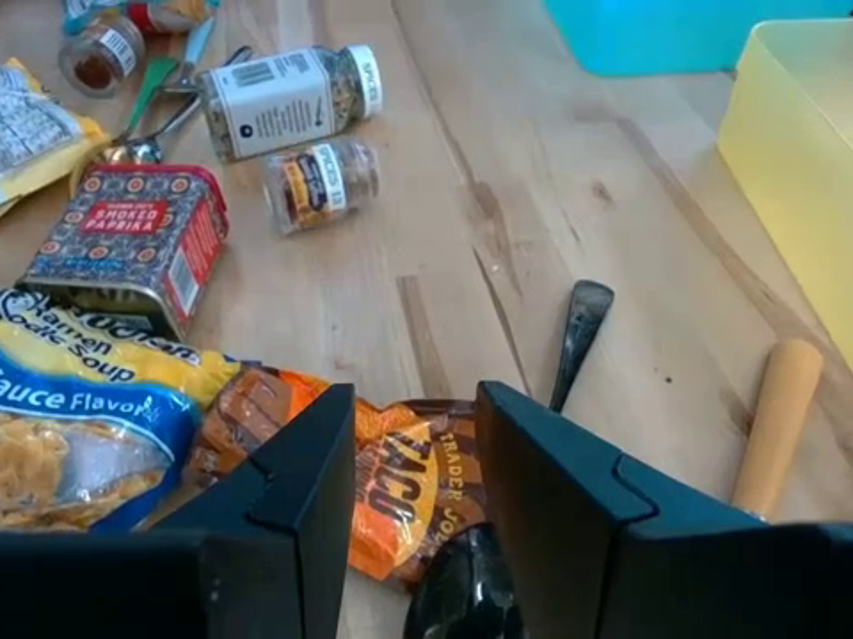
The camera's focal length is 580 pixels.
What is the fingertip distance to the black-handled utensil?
177 mm
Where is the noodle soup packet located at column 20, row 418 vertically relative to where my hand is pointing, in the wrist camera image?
44 mm down
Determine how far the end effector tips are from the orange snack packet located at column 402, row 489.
112 mm
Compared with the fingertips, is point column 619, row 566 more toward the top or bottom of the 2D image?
Bottom
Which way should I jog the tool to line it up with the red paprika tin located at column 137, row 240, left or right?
Left
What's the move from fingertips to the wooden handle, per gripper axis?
147 mm to the right, 64 mm down and 99 mm forward
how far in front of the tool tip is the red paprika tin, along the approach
152 mm
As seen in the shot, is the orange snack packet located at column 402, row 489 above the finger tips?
No
